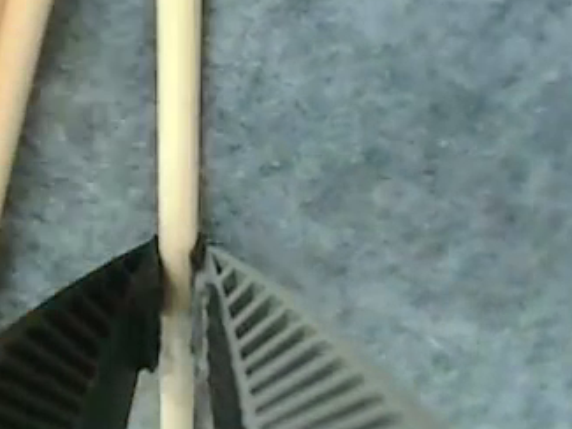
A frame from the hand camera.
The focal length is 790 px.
How far is the spot at pixel (201, 319) away from the spot at pixel (134, 50)?
A. 0.165 m
B. 0.084 m
C. 0.324 m
D. 0.043 m
Answer: D
Is the spot at pixel (257, 421) less than 0.06 m away from where the picture was taken?
A. Yes
B. No
Answer: B
What's the camera depth reading for the spot at pixel (389, 426)?
A. 0.037 m
B. 0.091 m
C. 0.058 m
D. 0.024 m
Answer: B
Range to the spot at pixel (418, 122)?
A. 0.182 m
B. 0.109 m
Answer: B
depth from camera for the spot at pixel (175, 378)
A. 0.128 m
B. 0.069 m
C. 0.037 m
Answer: A
The spot at pixel (134, 50) is how far from the camera?
A. 0.019 m
B. 0.100 m
C. 0.034 m
D. 0.058 m
Answer: B
How far does the spot at pixel (201, 319) lie from the point of view of this shot?
A. 0.478 m
B. 0.240 m
C. 0.060 m
D. 0.120 m
Answer: D
